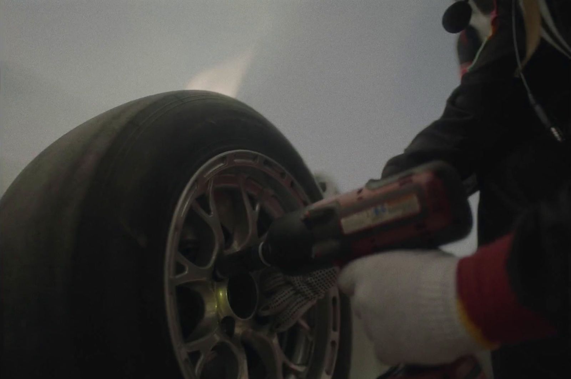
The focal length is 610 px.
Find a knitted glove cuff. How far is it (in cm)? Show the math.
Position in the image: (444, 308)
Endpoints: (432, 261), (456, 354)
Size in the image = √((456 - 432)² + (354 - 261)²) = 96 px
Physical size ≈ 9.0 cm
Distance from the camera = focal length × physical size / size in the image = 610 × 9.0 / 96 = 57.2 cm
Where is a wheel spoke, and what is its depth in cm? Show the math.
Position in the image: (249, 210)
Endpoints: (242, 175), (254, 238)
Size in the image = √((254 - 242)² + (238 - 175)²) = 64 px
Physical size ≈ 8.5 cm
Distance from the camera = focal length × physical size / size in the image = 610 × 8.5 / 64 = 81.0 cm
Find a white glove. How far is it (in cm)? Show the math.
Position in the image: (409, 306)
Endpoints: (358, 259), (461, 355)
Size in the image = √((461 - 358)² + (355 - 259)²) = 141 px
Physical size ≈ 13.8 cm
Distance from the camera = focal length × physical size / size in the image = 610 × 13.8 / 141 = 59.7 cm
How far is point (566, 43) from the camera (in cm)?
67.9
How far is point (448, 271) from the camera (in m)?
0.580
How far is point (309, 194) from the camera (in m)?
0.884
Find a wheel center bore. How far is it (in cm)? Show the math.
Position in the image: (242, 295)
Endpoints: (240, 274), (245, 318)
Size in the image = √((245 - 240)² + (318 - 274)²) = 44 px
Physical size ≈ 6.0 cm
Distance from the camera = focal length × physical size / size in the image = 610 × 6.0 / 44 = 83.2 cm
